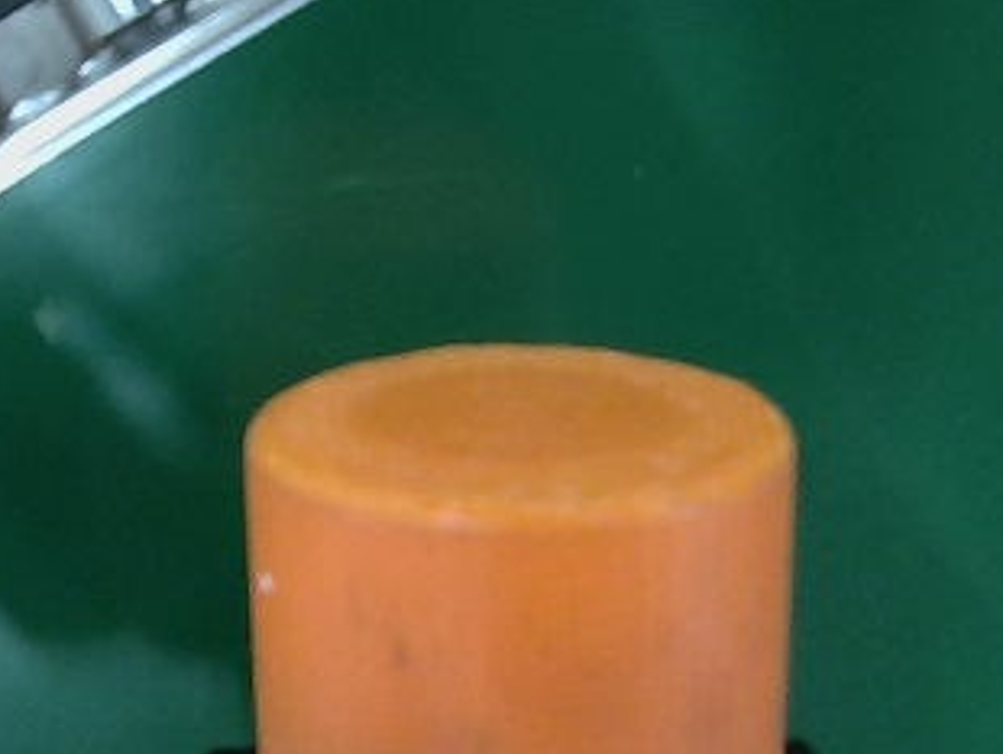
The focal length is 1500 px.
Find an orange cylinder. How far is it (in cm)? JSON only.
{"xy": [522, 548], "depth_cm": 11.3}
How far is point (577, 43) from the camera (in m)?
0.162
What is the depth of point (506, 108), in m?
0.163
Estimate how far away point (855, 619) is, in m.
0.181
